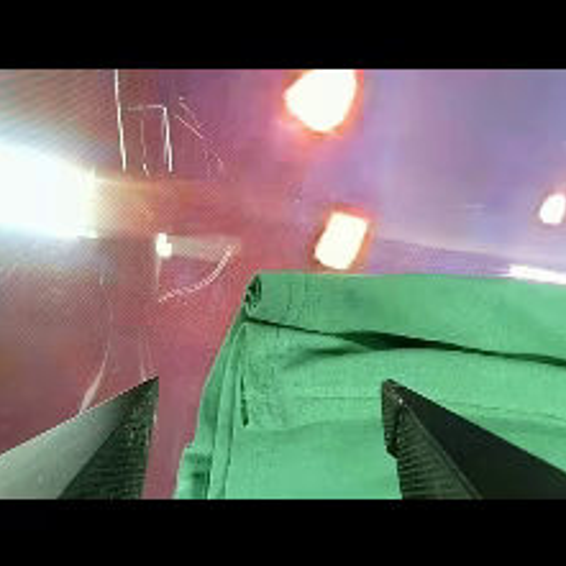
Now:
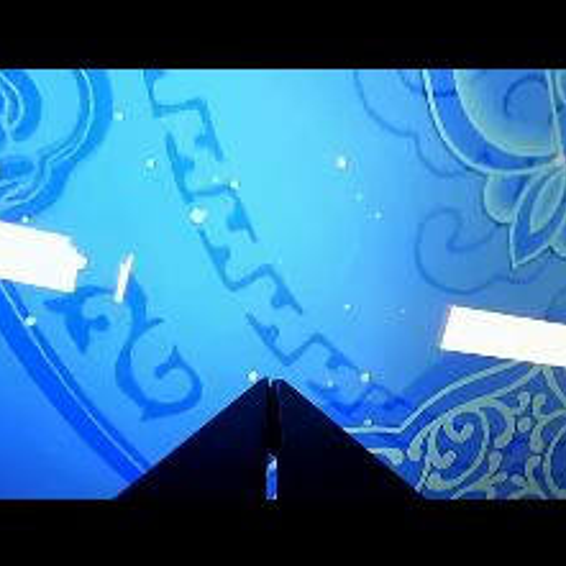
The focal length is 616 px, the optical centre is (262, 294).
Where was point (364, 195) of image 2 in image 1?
out of view
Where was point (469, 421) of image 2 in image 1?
out of view
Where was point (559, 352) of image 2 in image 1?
out of view
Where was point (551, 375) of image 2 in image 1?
out of view
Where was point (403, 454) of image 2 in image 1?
out of view
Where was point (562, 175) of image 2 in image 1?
out of view
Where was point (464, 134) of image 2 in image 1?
out of view
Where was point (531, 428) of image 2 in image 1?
out of view
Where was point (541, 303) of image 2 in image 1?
out of view
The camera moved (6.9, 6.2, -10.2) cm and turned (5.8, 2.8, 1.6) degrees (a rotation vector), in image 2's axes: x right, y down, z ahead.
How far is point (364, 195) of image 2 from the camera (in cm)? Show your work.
Match in image 1: out of view, so can't triangulate
Depth ≈ 40.5 cm
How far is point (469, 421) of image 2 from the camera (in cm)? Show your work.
Match in image 1: out of view, so can't triangulate
Depth ≈ 47.2 cm
